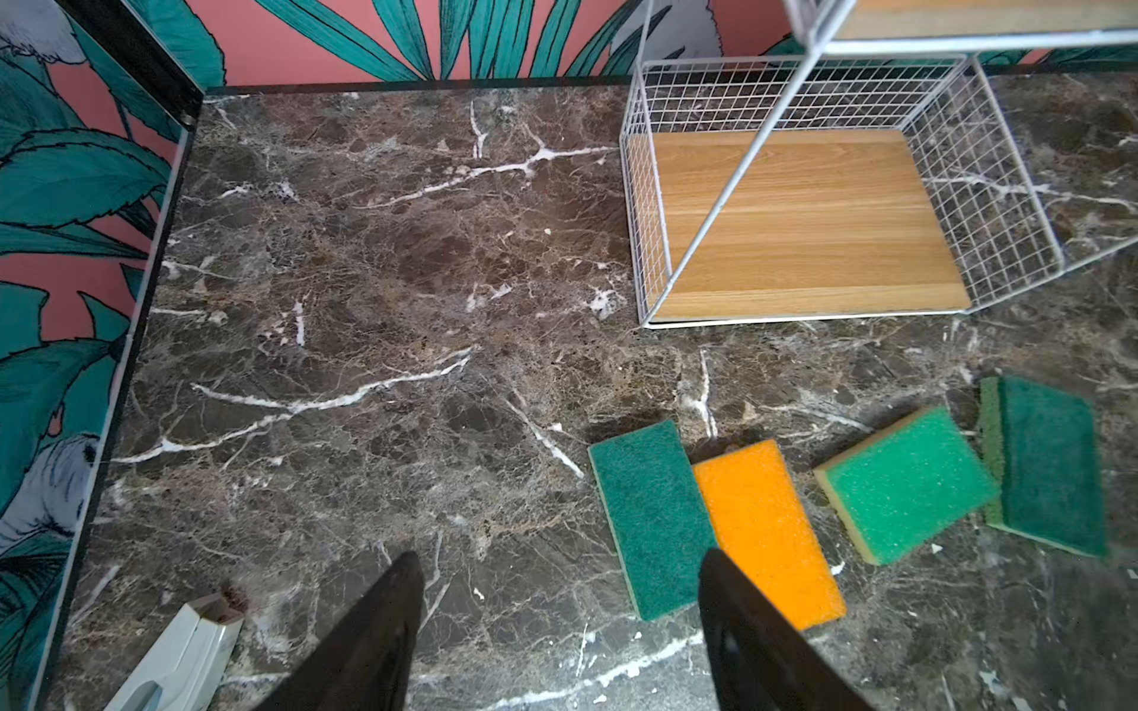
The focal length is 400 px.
The physical width of the green sponge near (x=646, y=480) comes out to 71 millimeters.
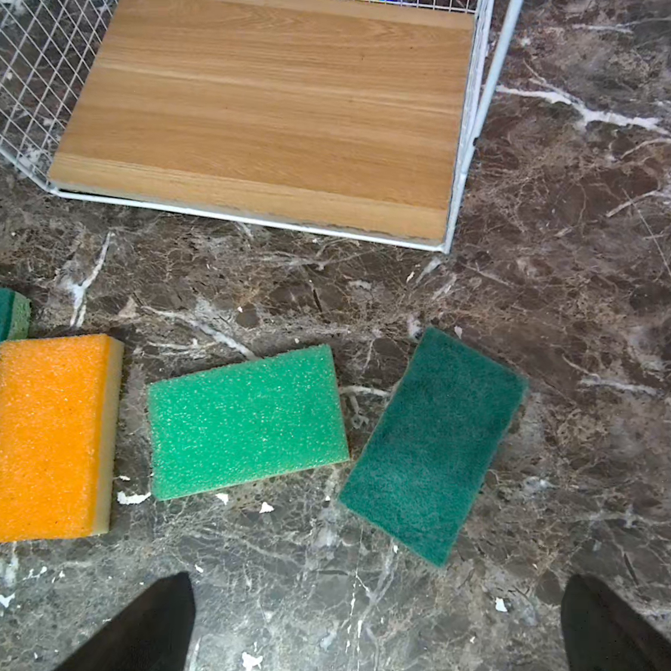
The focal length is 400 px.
The physical width of the angled green sponge near (x=245, y=421) comes out to 67 millimeters.
